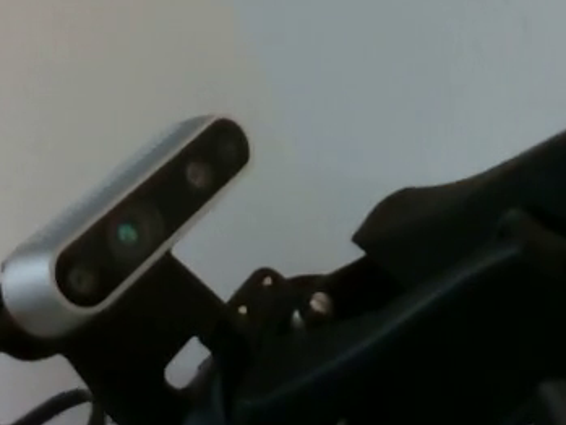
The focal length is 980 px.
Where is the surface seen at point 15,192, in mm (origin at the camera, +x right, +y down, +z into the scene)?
(-243, -19, 896)

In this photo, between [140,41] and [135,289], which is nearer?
[135,289]

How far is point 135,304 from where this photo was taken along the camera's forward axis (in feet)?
0.779

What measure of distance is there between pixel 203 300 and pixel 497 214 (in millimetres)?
82

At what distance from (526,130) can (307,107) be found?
0.208 metres

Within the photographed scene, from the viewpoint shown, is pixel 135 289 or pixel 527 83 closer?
pixel 135 289

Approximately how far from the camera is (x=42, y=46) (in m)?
0.874

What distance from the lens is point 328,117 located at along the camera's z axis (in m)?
0.949

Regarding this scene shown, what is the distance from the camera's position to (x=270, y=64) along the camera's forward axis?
94.4cm

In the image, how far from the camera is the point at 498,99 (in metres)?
0.881

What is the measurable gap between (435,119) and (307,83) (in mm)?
127

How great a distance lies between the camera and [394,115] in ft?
3.033

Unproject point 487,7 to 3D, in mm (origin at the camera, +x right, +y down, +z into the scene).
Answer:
(177, -178, 850)

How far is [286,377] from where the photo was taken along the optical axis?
185mm

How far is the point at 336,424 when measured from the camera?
0.184 metres

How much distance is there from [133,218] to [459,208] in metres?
0.085

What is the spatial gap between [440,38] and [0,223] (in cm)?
43.0

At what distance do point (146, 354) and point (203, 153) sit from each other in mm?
60

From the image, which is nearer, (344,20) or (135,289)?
(135,289)

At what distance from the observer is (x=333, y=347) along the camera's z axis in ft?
0.598

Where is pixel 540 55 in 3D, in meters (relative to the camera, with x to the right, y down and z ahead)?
(0.223, -0.135, 0.849)
